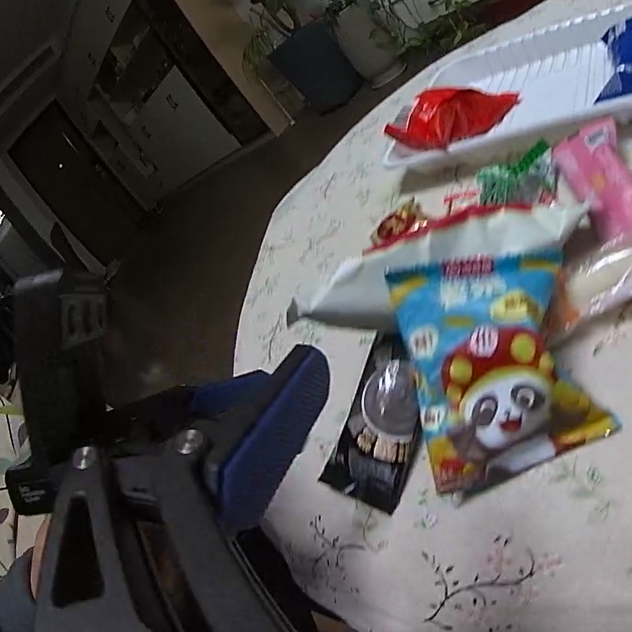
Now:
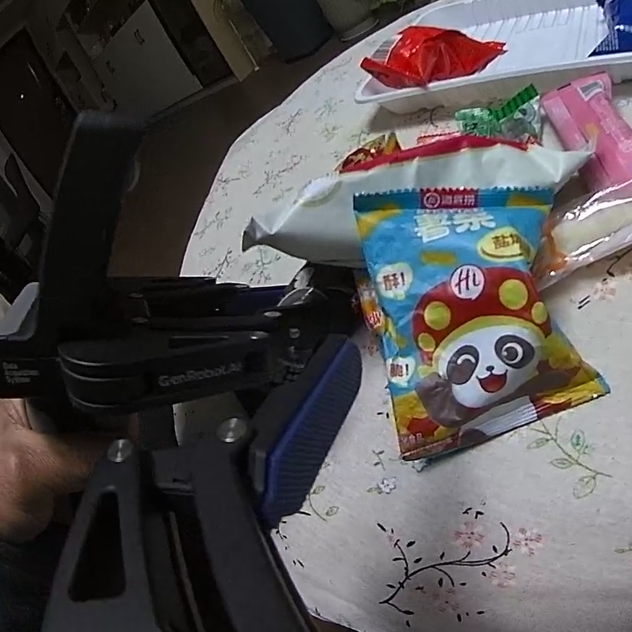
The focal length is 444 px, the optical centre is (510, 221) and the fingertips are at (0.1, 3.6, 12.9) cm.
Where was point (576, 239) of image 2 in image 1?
[587, 292]
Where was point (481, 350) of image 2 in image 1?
[499, 398]
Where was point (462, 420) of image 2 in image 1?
[486, 458]
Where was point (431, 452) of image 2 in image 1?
[462, 487]
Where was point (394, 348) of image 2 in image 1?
[427, 399]
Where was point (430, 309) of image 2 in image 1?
[455, 365]
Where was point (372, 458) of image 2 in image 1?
[418, 497]
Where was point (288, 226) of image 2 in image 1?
[323, 304]
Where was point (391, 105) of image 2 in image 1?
[418, 167]
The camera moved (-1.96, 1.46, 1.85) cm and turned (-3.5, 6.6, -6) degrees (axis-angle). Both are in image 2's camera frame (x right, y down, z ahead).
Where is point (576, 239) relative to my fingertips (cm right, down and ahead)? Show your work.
In image 1: (587, 292)
Lens distortion: small
Corrected for the turn = (587, 292) rotated by (3.5, -6.6, 6) degrees = (529, 269)
Parallax in x = 529 - 576 = -47 px
Pixels from centre = 529 - 510 = 19 px
Depth = (focal length * move right - pixels from centre * move ahead) / parallax = (444 * (-1.96) - 19 * 1.85) / (-47) = (-870.24 - 35.15) / (-47) = -905.39 / (-47) = 19.3 cm
Right of the camera = (x - centre x) * depth / focal length = (576 - 510) * 19.3 / 444 = 2.9 cm
Down from the camera = (y - centre y) * depth / focal length = (239 - 221) * 19.3 / 444 = 0.8 cm
Offset = (right, down, depth) - fingertips = (2.9, 0.8, 19.3) - (0.1, 3.6, 12.9) = (2.8, -2.8, 6.4) cm
Between the fingers? no
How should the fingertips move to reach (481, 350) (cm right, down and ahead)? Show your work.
In image 1: (499, 398)
Lens distortion: small
Corrected for the turn = (499, 398) rotated by (3.5, -6.6, 6) degrees = (431, 364)
Parallax in x = 431 - 481 = -50 px
Pixels from centre = 431 - 510 = -79 px
Depth = (focal length * move right - pixels from centre * move ahead) / parallax = (444 * (-1.96) - (-79) * 1.85) / (-50) = (-870.24 - (-146.15)) / (-50) = -724.09 / (-50) = 14.5 cm
Right of the camera = (x - centre x) * depth / focal length = (481 - 510) * 14.5 / 444 = -0.9 cm
Down from the camera = (y - centre y) * depth / focal length = (350 - 221) * 14.5 / 444 = 4.2 cm
Offset = (right, down, depth) - fingertips = (-0.9, 4.2, 14.5) - (0.1, 3.6, 12.9) = (-1.0, 0.6, 1.6) cm
Between the fingers? maybe
